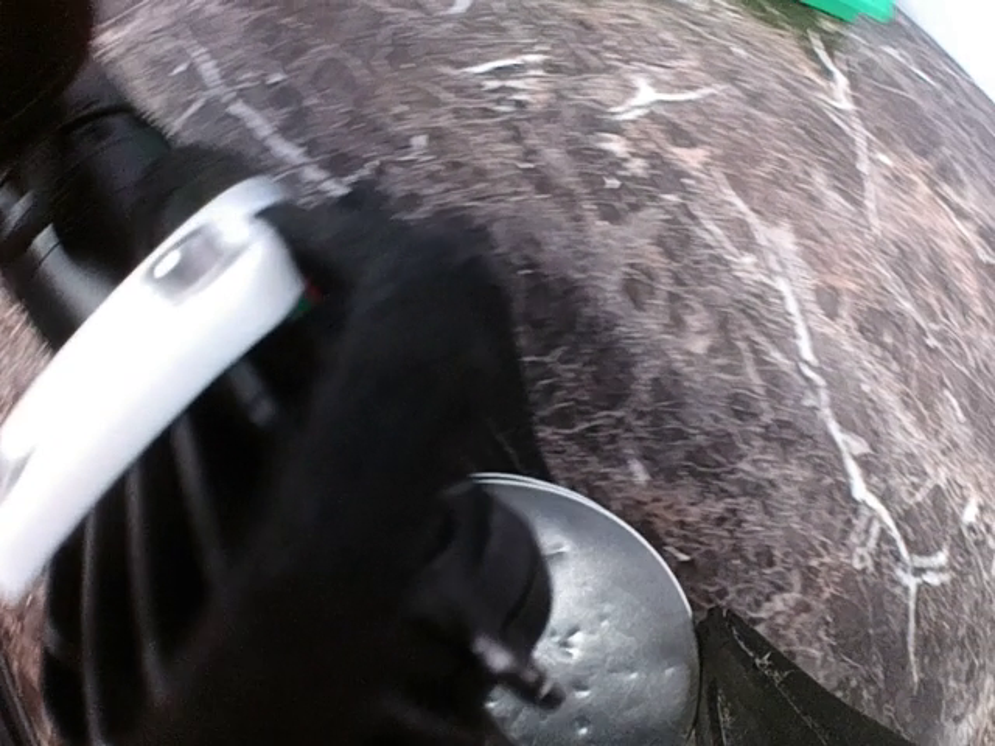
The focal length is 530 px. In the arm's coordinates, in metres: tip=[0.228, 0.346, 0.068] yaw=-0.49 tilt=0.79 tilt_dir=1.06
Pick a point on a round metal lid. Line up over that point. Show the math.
Round metal lid: pixel (619, 645)
Spot straight below the gripper: (482, 614)
Error right in the picture: about 0.025 m
Error up in the picture: about -0.002 m
Picture right, in the arm's axes = (cos(yaw), sin(yaw)) = (cos(-0.49), sin(-0.49)) = (0.882, -0.471)
Picture up, in the arm's axes = (-sin(yaw), cos(yaw)) = (0.471, 0.882)
Move = error right * picture right + error up * picture up = 0.025 * (0.882, -0.471) + (-0.002) * (0.471, 0.882) = (0.021, -0.014) m
New position = tip + move = (0.228, 0.346) + (0.021, -0.014) = (0.249, 0.332) m
Distance to move = sqrt(0.021^2 + (-0.014)^2) = 0.025 m
Lined up already (within 0.02 m)? 0.025 >= 0.02, so no
